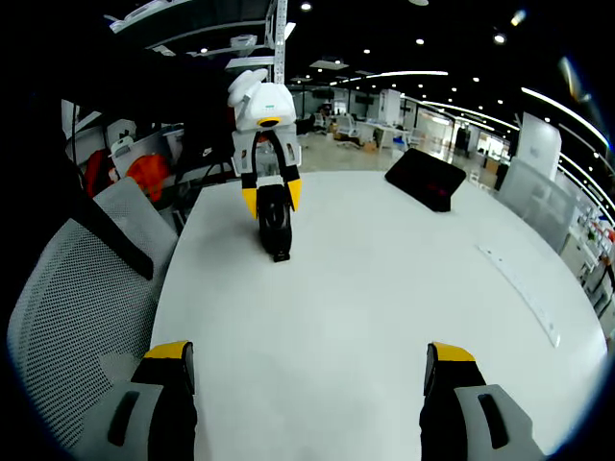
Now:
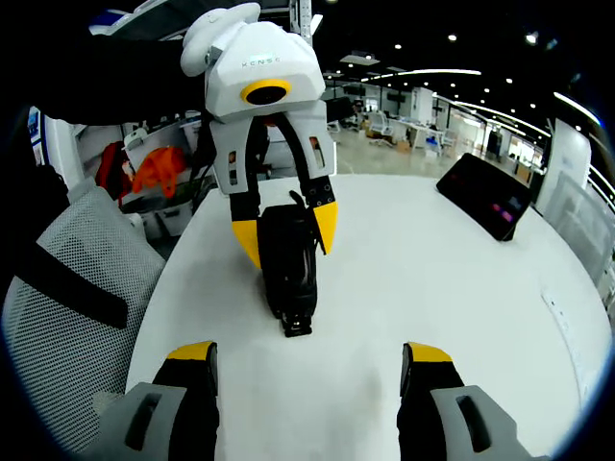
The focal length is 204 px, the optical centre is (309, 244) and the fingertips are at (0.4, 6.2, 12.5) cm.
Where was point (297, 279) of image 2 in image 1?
[279, 220]
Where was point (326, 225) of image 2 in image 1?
[295, 192]
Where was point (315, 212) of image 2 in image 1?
[289, 185]
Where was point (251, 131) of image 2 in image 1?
[255, 139]
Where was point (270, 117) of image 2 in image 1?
[266, 132]
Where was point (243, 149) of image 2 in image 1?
[250, 148]
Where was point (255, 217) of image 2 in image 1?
[255, 187]
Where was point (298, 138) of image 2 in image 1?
[280, 144]
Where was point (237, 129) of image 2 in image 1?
[248, 137]
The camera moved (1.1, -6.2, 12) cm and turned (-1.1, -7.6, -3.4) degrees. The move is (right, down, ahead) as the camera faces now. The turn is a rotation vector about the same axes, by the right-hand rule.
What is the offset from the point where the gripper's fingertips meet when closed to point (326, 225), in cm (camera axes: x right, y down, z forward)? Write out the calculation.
Same point in image 1: (295, 192)
Lens distortion: too large to triangulate
Depth by eye ≈ 17.0 cm
Right of the camera = (x - centre x) · depth / focal length = (326 - 309) · 17.0 / 204 = 1.4 cm
Down from the camera = (y - centre y) · depth / focal length = (225 - 244) · 17.0 / 204 = -1.6 cm
Offset = (right, down, depth) - fingertips = (1.4, -1.6, 17.0) - (0.4, 6.2, 12.5) = (1.0, -7.8, 4.5) cm
Is that point where the fingertips would close? no
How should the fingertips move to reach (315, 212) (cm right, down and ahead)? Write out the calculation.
Same point in image 1: (289, 185)
Lens distortion: too large to triangulate
Depth by eye ≈ 16.5 cm
Right of the camera = (x - centre x) · depth / focal length = (315 - 309) · 16.5 / 204 = 0.5 cm
Down from the camera = (y - centre y) · depth / focal length = (212 - 244) · 16.5 / 204 = -2.6 cm
Offset = (right, down, depth) - fingertips = (0.5, -2.6, 16.5) - (0.4, 6.2, 12.5) = (0.1, -8.8, 4.0) cm
Is that point where the fingertips would close? no
